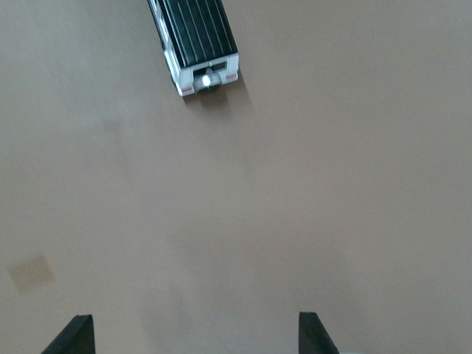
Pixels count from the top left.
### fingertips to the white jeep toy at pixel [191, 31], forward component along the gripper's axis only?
The white jeep toy at pixel [191, 31]: 91 millimetres.

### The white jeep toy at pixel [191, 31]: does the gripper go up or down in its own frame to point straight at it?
The gripper should go up.

